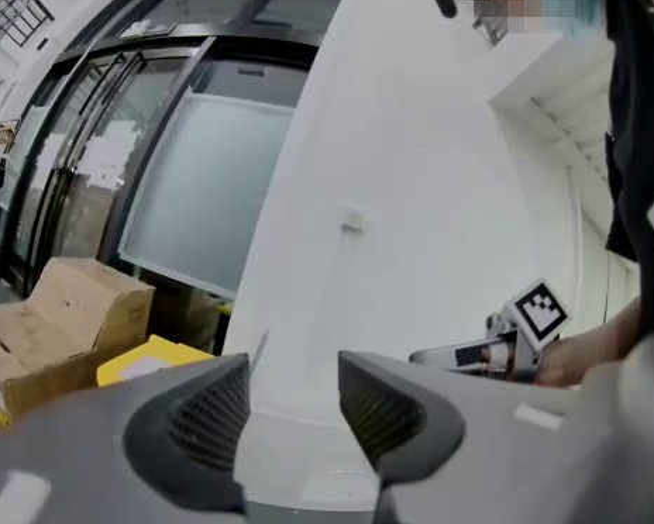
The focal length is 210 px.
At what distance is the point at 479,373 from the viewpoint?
0.676 ft

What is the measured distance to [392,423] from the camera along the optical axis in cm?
7.6

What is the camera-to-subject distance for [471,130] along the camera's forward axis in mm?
1070

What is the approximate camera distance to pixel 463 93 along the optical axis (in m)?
1.09

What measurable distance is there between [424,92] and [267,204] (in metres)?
1.15

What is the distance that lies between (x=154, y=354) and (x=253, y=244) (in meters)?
0.53

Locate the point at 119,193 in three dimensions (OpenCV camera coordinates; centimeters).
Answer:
(-120.2, -40.2, 86.7)

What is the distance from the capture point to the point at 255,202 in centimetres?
110.9

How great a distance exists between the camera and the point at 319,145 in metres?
0.86

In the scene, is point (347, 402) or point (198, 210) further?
point (198, 210)

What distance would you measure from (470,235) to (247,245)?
3.818 ft

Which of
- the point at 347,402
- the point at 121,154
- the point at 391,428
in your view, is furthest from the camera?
the point at 121,154

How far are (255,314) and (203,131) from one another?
117.5cm

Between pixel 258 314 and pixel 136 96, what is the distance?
181.8 cm

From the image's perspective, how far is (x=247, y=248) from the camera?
109.7 cm

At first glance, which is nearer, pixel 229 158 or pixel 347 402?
pixel 347 402

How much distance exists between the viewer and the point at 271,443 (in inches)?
23.00

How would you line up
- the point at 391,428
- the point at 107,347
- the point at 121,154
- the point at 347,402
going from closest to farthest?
the point at 391,428
the point at 347,402
the point at 107,347
the point at 121,154

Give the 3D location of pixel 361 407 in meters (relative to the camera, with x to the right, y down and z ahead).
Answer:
(0.019, 0.074, 0.098)

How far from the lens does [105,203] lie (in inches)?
34.70

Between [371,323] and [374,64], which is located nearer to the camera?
[371,323]

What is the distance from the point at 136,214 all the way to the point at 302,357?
1250mm

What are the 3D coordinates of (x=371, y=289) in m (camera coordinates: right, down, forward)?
(0.183, 0.113, 0.875)
